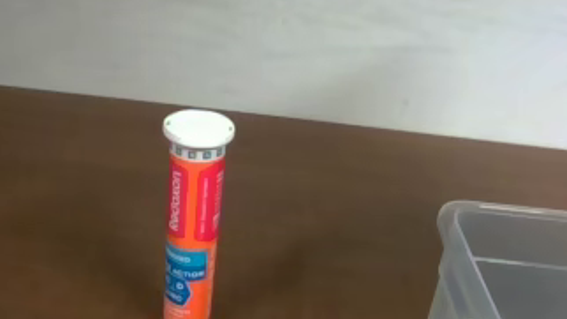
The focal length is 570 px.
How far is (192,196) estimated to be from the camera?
281mm

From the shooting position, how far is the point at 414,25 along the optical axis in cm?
59.7

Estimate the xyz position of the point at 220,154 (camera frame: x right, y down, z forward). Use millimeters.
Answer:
(-31, -2, 277)

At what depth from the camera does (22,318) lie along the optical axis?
32.4 centimetres

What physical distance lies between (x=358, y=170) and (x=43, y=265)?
29.9 centimetres

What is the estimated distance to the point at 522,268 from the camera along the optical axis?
326 mm

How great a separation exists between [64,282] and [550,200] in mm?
432

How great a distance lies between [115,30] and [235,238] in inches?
11.67

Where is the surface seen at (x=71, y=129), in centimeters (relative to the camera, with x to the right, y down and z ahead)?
(-21.0, -3.0, 54.8)

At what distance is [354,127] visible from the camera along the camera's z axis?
2.090 feet

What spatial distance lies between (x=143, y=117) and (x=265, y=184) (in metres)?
0.171

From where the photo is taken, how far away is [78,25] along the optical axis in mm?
596

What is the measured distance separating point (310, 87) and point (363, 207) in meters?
0.183

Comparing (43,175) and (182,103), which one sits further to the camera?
(182,103)

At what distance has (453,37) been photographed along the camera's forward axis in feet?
1.975

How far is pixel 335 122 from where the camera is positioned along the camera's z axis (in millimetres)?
643

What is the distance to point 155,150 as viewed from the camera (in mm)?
533

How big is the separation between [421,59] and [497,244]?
329 millimetres

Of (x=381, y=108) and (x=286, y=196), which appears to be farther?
(x=381, y=108)

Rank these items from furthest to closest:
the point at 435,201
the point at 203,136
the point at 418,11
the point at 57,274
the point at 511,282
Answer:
the point at 418,11, the point at 435,201, the point at 57,274, the point at 511,282, the point at 203,136

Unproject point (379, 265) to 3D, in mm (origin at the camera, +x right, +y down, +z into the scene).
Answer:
(69, 77, 422)

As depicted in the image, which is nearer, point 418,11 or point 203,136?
point 203,136

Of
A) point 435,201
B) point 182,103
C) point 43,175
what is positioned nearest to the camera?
point 43,175
